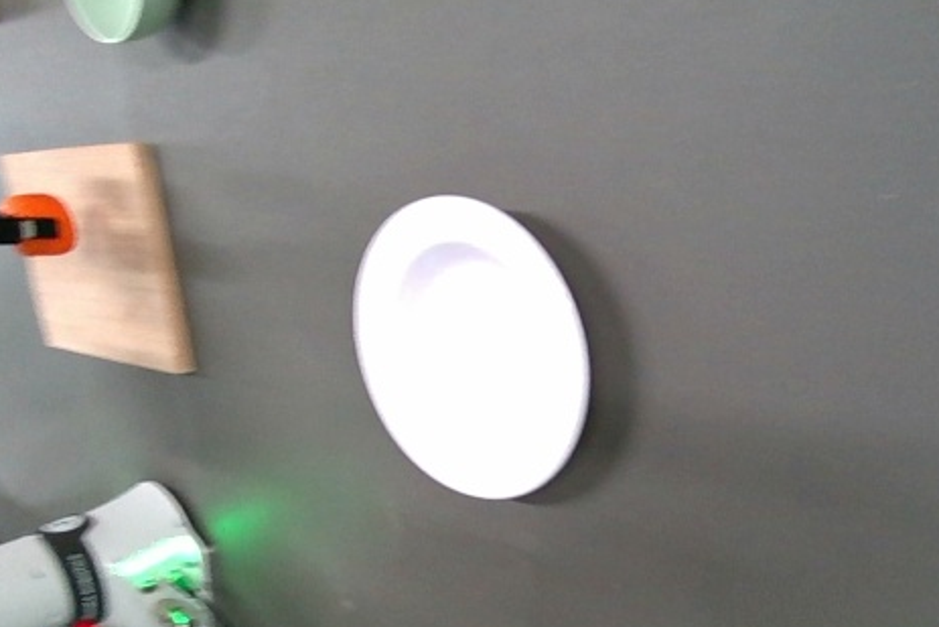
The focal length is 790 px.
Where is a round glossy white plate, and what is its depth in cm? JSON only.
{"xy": [467, 323], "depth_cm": 58.1}
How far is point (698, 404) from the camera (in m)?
0.50
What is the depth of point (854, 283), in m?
0.42
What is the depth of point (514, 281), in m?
0.53
